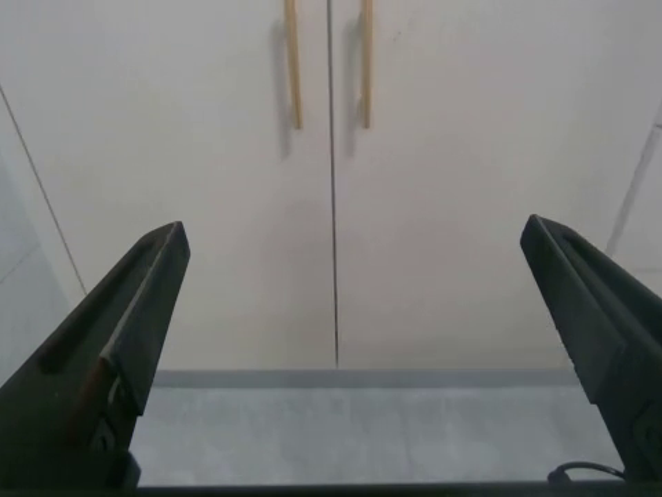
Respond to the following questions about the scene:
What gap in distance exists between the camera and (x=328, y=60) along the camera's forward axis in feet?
1.694

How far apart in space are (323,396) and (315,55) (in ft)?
2.135

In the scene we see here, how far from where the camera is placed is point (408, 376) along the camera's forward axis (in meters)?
0.916

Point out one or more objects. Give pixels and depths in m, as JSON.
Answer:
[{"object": "double cabinet doors", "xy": [333, 153], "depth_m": 0.585}]

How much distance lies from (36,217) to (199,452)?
50.1cm

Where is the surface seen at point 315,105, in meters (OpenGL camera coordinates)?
(-0.020, 0.173, -0.547)

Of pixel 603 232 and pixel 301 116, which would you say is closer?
pixel 301 116

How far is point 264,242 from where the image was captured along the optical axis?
66.1cm

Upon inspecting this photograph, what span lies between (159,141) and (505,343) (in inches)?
25.75

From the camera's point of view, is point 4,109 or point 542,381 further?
point 542,381

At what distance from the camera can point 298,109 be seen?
533 millimetres

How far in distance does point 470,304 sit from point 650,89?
0.381 metres

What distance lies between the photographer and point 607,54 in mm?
521

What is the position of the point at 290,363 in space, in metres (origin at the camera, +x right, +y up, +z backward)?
(-0.076, -0.212, -0.819)

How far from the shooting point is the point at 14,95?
1.718ft

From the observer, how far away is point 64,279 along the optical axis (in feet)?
2.229

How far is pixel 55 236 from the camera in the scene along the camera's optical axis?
63.5 centimetres

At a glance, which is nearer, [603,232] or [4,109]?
[4,109]
